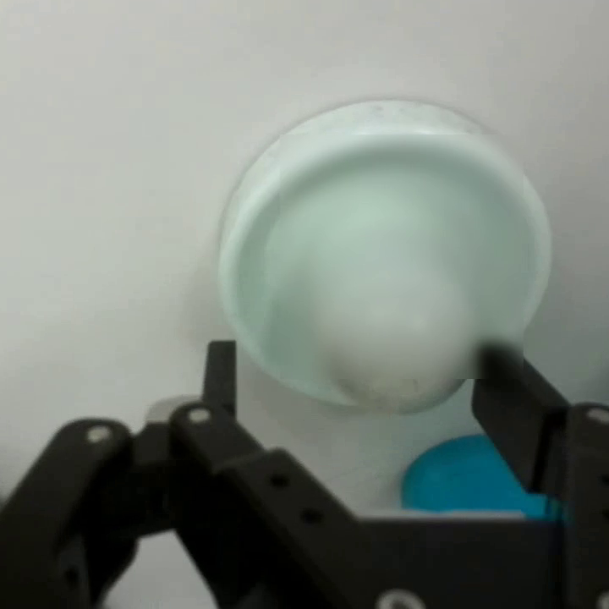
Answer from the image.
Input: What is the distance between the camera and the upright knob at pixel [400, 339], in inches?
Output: 6.3 inches
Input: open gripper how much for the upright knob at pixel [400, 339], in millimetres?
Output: 108 millimetres
